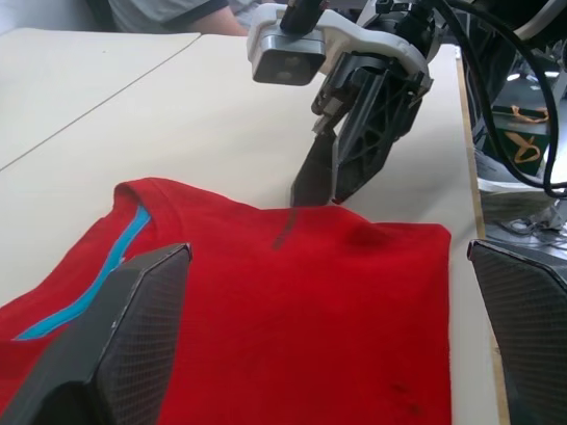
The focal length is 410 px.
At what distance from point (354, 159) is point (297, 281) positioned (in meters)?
0.076

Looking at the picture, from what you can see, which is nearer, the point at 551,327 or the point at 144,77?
the point at 551,327

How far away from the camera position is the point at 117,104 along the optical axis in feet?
1.535

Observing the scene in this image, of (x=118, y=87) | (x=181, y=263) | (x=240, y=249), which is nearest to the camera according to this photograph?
(x=181, y=263)

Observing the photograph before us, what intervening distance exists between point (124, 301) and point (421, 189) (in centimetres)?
27.4

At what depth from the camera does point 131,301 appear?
0.066 metres

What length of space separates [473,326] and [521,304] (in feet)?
0.465

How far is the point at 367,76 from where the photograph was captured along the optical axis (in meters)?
0.226

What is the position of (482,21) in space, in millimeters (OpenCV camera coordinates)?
(121, -117, 249)

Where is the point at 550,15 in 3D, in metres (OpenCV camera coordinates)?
(0.167, -0.123, 0.255)

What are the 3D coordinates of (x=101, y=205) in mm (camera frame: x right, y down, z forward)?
(-136, -5, 305)

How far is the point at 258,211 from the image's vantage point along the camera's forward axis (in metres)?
0.275

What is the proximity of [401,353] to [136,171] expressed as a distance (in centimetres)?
25.6

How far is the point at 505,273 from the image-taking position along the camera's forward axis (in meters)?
0.086

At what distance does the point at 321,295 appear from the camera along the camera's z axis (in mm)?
209

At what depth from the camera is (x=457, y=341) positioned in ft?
0.653

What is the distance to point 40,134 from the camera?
0.415m

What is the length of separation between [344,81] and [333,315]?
12.7cm

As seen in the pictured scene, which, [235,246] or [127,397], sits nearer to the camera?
[127,397]

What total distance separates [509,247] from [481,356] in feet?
0.416

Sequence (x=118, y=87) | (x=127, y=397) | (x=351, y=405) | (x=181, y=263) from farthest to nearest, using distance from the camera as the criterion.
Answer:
(x=118, y=87), (x=351, y=405), (x=181, y=263), (x=127, y=397)

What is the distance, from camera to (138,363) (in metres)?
0.066
